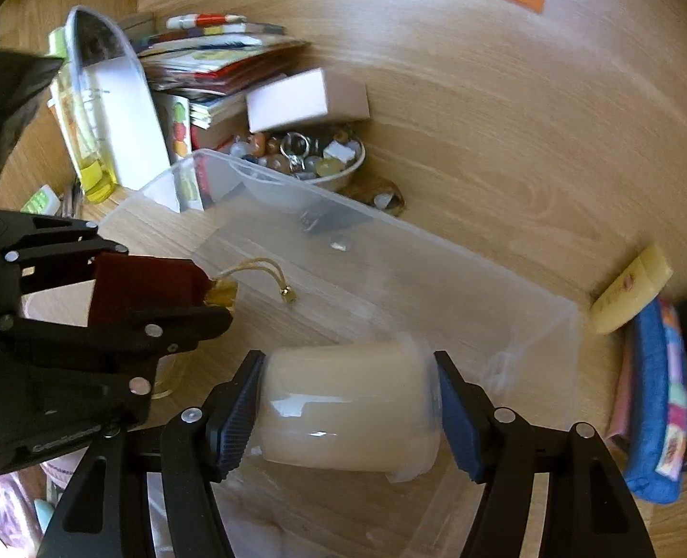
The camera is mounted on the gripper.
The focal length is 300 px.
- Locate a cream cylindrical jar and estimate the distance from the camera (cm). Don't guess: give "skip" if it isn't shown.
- <346, 406>, 9.1 centimeters
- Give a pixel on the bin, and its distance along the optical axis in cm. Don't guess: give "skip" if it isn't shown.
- <447, 243>, 13.7 centimeters
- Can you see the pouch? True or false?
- True.
